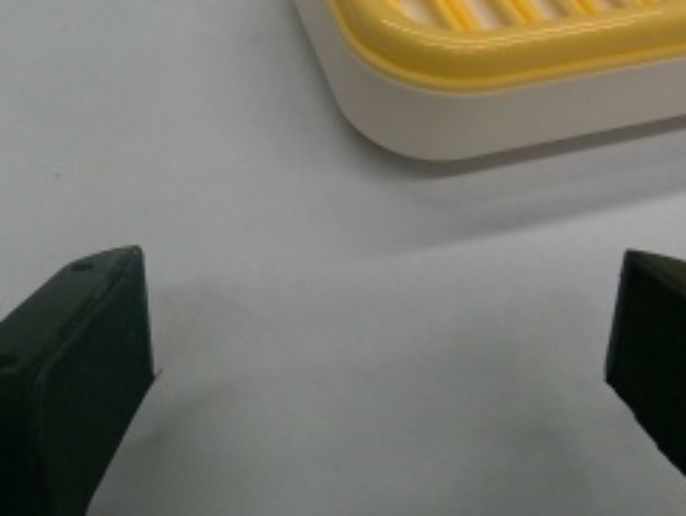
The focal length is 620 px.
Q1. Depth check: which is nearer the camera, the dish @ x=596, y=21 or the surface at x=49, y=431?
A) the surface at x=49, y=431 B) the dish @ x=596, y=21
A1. A

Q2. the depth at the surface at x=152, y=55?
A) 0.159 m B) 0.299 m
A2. A

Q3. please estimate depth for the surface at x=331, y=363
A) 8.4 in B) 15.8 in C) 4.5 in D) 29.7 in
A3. C

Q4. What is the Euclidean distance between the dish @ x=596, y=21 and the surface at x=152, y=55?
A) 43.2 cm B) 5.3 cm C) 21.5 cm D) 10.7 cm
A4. D

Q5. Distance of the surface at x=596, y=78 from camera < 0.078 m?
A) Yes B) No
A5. B

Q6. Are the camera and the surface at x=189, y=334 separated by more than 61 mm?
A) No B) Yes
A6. B

